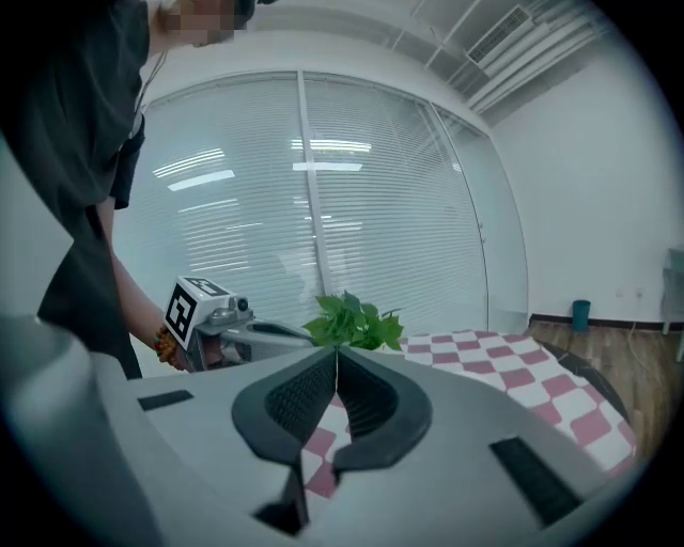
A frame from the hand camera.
The depth of point (x=230, y=137) is 0.519 metres.
The distance from the camera to point (x=398, y=131) is 0.760 metres.
Measured point to point, point (x=266, y=303) and point (x=460, y=224) are 1.096 metres apart.
The distance separating point (x=210, y=172) and point (x=398, y=131) is roughly 1.017 metres.
